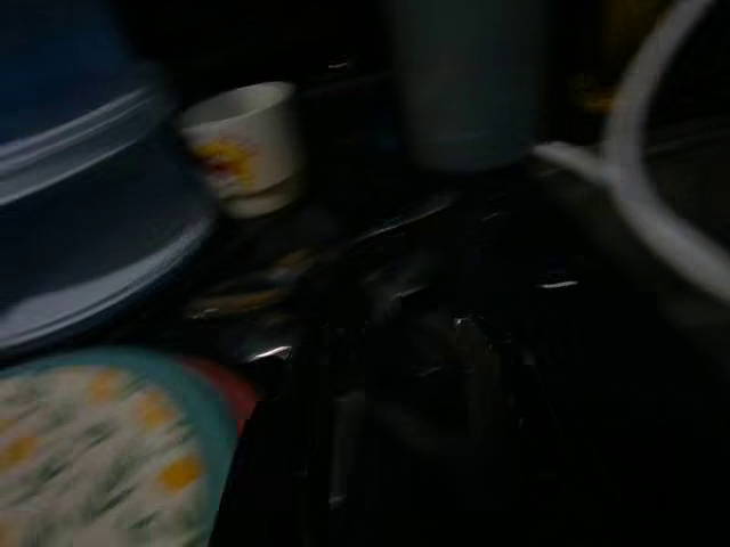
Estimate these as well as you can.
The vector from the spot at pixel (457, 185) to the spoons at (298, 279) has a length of 14.3 centimetres.
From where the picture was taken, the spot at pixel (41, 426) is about 19.7 centimetres away.
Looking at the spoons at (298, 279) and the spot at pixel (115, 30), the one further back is the spot at pixel (115, 30).
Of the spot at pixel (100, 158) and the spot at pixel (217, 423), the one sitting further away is the spot at pixel (100, 158).
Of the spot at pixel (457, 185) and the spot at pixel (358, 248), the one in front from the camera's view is the spot at pixel (358, 248).
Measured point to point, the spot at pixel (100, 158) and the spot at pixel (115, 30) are 15.5 centimetres apart.
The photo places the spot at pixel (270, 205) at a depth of 35.3 centimetres.
